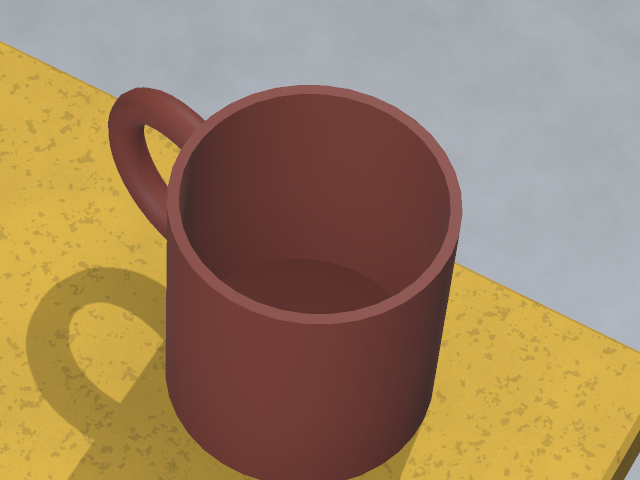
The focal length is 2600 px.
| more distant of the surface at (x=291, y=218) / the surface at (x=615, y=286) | The surface at (x=615, y=286) |
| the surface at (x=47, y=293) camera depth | 73 cm |
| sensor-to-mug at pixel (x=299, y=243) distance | 73 cm |
